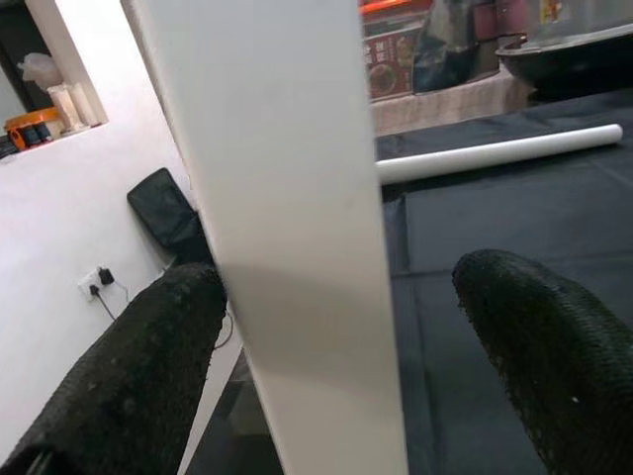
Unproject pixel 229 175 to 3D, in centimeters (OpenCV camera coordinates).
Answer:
(-1.9, -1.3, 8.4)

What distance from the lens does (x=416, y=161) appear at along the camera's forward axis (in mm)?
564

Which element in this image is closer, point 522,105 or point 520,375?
point 520,375

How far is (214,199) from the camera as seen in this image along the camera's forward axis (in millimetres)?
86

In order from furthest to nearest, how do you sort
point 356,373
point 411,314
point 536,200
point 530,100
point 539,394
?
point 530,100 > point 536,200 > point 411,314 > point 356,373 > point 539,394

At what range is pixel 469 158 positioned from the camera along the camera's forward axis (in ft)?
1.82

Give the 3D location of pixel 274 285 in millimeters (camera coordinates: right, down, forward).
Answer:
(-11, 11, 94)

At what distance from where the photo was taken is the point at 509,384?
0.263 ft

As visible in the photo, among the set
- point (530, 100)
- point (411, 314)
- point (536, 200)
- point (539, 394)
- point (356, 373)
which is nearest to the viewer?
point (539, 394)

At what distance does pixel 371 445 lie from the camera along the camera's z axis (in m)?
0.12

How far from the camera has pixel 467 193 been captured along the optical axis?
0.50 m

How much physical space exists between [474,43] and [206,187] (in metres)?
1.30

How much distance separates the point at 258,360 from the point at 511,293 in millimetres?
63

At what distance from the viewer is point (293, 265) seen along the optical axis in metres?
0.09

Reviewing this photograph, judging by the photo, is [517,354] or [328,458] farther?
[328,458]

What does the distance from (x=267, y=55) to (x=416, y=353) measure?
0.25m

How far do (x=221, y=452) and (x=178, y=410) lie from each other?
0.667 feet

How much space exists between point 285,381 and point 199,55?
0.08m

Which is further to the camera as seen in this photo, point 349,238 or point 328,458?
point 328,458

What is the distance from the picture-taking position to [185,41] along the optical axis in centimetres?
7.4

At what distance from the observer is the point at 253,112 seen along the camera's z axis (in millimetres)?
80

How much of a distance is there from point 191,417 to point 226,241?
0.04 m

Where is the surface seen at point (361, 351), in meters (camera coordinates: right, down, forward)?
(0.010, 0.029, 0.104)
